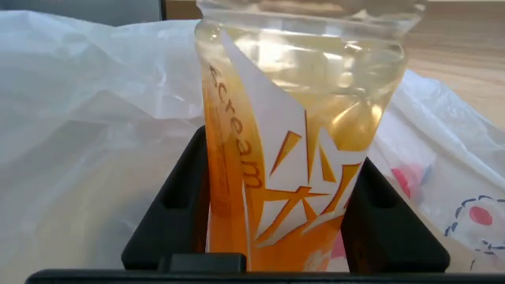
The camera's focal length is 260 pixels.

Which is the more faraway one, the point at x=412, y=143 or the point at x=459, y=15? point at x=459, y=15
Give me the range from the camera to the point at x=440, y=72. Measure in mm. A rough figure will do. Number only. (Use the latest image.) 309
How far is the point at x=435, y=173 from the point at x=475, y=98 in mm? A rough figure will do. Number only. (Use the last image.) 227
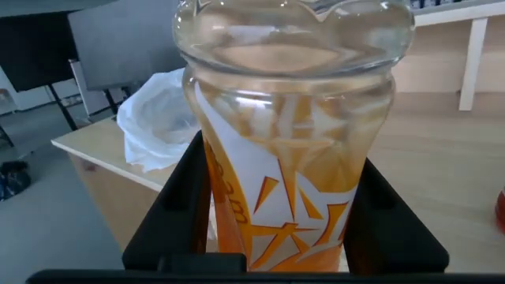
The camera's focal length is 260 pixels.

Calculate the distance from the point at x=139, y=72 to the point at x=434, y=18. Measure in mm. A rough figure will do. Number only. 870
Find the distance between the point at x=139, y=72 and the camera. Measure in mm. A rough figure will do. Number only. 930
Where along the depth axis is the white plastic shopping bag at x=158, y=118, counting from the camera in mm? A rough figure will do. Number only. 661
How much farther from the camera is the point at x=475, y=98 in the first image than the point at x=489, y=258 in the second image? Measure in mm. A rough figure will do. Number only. 81
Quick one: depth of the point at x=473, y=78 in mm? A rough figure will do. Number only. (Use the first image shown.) 301
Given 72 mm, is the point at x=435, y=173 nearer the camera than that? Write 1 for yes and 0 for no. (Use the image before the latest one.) 0
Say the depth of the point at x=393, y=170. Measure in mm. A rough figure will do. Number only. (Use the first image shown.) 177
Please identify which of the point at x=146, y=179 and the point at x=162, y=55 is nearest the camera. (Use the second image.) point at x=146, y=179
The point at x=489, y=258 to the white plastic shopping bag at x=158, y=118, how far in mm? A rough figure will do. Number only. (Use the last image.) 645
